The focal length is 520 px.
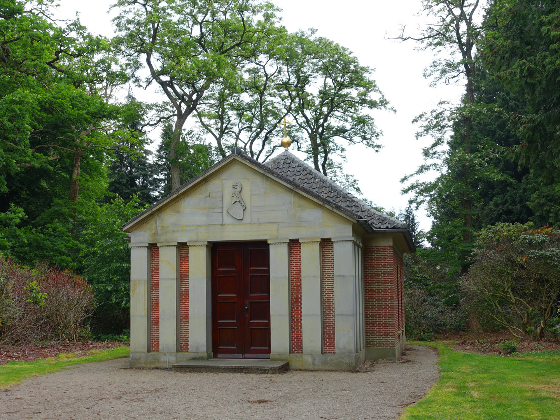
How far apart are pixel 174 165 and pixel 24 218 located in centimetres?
821

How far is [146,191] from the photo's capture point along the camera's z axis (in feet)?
131

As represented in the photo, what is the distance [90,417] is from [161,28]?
2498cm

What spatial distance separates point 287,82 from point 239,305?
2231 centimetres

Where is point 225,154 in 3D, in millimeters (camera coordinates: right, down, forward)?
(-3372, -3396, 31922)

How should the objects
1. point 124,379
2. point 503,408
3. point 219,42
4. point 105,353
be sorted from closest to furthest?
point 503,408, point 124,379, point 105,353, point 219,42

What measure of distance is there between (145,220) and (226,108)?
1946 centimetres

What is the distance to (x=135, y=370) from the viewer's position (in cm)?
1320

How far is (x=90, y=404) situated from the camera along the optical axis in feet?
28.9

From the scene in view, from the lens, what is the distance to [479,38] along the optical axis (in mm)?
27906

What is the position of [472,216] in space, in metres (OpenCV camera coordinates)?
(11.02, 0.34, 29.58)

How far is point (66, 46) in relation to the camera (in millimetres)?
27172

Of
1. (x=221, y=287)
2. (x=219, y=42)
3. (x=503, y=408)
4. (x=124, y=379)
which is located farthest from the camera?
(x=219, y=42)

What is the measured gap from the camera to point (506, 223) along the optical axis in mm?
21734

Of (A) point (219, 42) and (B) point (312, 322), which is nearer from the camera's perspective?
(B) point (312, 322)

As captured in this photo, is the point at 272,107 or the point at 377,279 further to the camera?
the point at 272,107

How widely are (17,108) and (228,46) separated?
506 inches

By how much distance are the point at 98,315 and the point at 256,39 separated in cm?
1789

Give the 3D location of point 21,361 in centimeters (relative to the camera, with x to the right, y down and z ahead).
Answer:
(-740, 434, 1483)

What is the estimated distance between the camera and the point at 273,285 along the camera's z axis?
13.1m

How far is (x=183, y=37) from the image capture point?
1142 inches

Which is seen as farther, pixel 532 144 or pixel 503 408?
pixel 532 144

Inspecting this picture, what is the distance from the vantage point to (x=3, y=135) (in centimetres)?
2281
